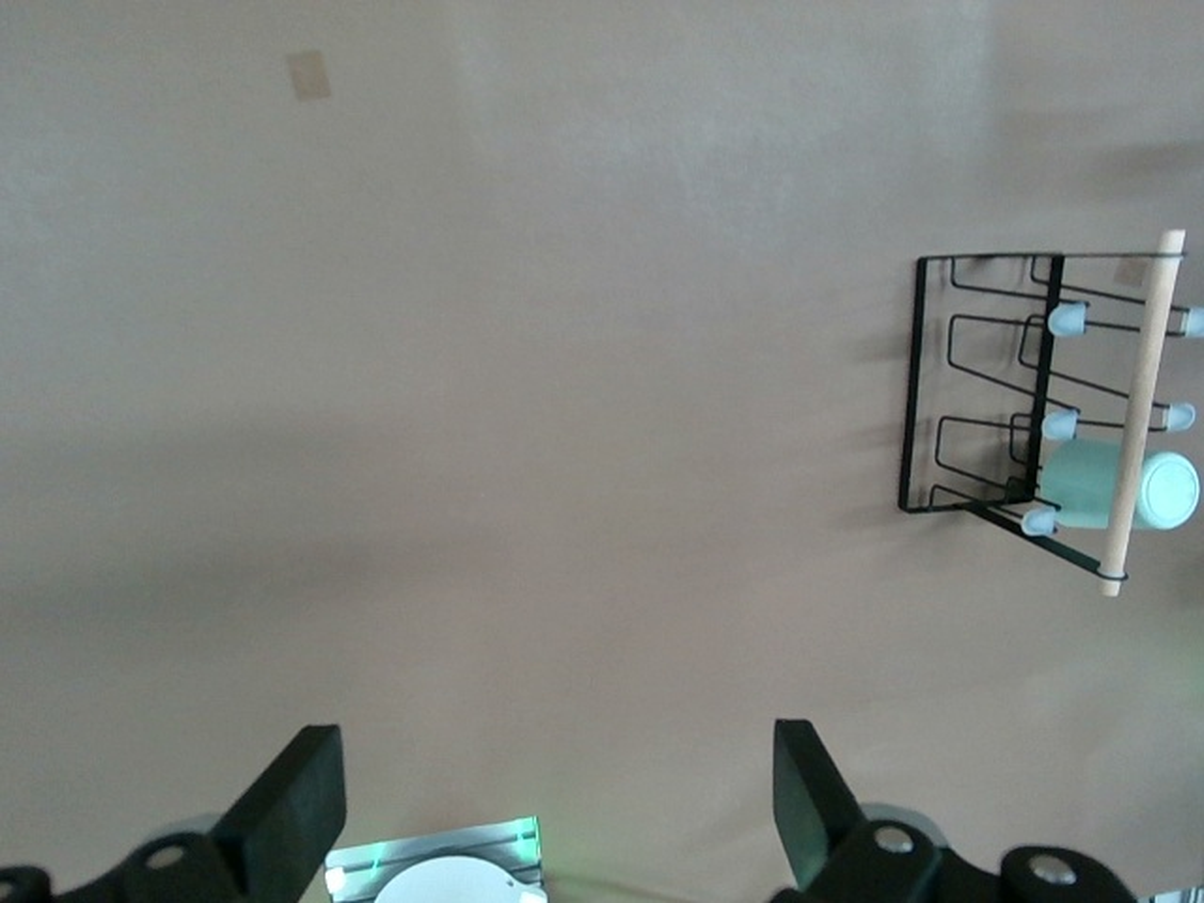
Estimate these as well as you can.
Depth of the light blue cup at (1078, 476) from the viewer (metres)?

Roughly 0.54 m.

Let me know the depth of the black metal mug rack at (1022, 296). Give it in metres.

Roughly 0.63 m.

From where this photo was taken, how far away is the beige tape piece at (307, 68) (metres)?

Roughly 0.49 m.

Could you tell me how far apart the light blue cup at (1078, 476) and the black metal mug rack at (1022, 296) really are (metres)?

Roughly 0.18 m.

